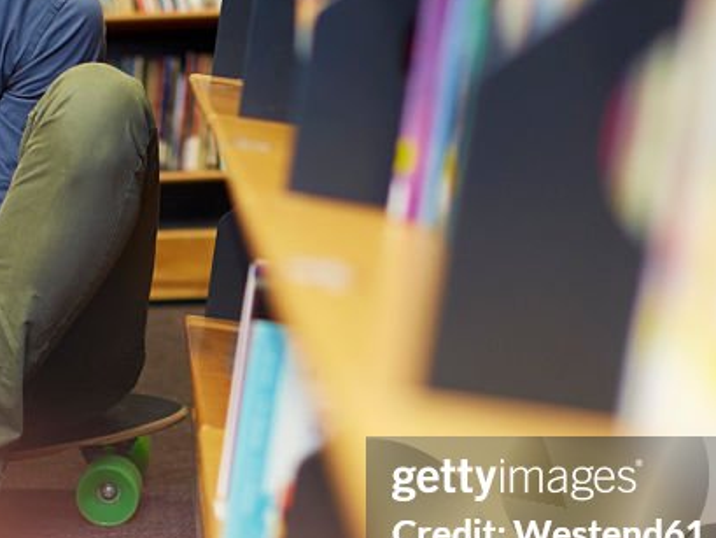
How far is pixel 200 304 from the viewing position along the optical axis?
3170 millimetres

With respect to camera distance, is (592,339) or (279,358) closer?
(592,339)

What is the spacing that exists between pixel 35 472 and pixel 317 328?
1437mm

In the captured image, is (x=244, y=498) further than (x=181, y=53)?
No

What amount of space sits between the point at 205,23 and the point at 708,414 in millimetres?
2825

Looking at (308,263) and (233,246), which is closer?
(308,263)

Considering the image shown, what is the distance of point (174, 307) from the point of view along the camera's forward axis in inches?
124

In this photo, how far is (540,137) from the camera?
1.78 feet

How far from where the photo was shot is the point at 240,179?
95 centimetres

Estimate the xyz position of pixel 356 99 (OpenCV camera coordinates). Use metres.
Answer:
(0.00, -0.11, 0.89)

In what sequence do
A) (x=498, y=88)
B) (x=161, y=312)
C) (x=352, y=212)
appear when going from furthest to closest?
(x=161, y=312), (x=352, y=212), (x=498, y=88)

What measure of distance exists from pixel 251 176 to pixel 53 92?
2.25 ft

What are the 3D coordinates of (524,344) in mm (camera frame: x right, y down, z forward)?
(65, 30, 557)

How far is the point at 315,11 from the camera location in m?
0.92

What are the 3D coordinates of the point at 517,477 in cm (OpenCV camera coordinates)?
(6, 9, 58)

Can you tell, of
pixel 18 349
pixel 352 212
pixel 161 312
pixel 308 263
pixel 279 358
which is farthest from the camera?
pixel 161 312

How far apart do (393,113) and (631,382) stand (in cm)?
38

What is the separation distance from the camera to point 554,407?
57 centimetres

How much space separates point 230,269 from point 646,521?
1169 mm

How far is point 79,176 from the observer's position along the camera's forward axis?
1532 mm

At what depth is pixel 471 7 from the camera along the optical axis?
800mm

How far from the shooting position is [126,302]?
67.2 inches
